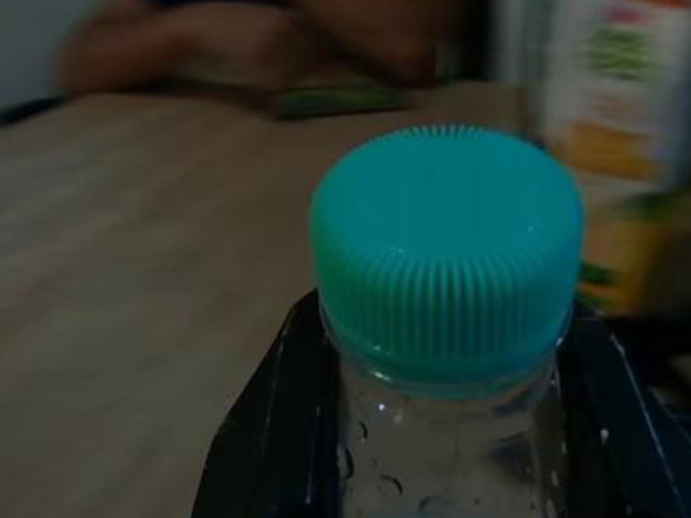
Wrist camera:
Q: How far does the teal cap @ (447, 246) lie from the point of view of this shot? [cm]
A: Around 6.4 cm.
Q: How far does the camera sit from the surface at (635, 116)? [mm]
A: Around 331 mm.
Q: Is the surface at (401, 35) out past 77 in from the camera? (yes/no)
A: No.
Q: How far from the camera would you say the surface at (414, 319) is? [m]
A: Around 0.064 m.
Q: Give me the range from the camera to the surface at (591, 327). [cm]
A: Around 8.3 cm.
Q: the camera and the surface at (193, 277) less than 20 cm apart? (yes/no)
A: No.
